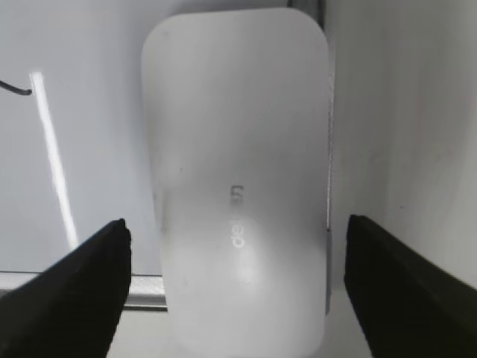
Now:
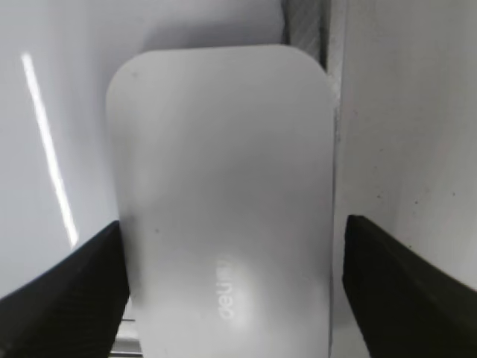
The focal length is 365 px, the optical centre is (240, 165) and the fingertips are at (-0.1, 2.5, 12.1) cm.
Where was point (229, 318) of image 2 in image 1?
[240, 247]
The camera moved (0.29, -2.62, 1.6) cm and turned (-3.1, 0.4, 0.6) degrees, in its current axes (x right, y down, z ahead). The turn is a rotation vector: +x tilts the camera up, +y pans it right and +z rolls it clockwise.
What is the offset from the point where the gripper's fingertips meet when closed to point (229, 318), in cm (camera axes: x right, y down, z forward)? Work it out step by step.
In image 1: (240, 247)
Lens distortion: small
With the camera's turn undone = (240, 247) rotated by (3.1, -0.4, -0.6) degrees = (238, 226)
Parallax in y = 226 - 318 = -92 px
Pixels from centre = 226 - 165 = 61 px
Depth = (focal length * move down - pixels from centre * move ahead) / parallax = (365 * (-2.62) - 61 * 1.6) / (-92) = (-956.3 - 97.6) / (-92) = -1053.9 / (-92) = 11.5 cm
Right of the camera = (x - centre x) * depth / focal length = (229 - 240) * 11.5 / 365 = -0.3 cm
Down from the camera = (y - centre y) * depth / focal length = (318 - 165) * 11.5 / 365 = 4.8 cm
Offset = (right, down, depth) - fingertips = (-0.3, 4.8, 11.5) - (-0.1, 2.5, 12.1) = (-0.2, 2.3, -0.6) cm
Would the fingertips close on that exact spot? maybe
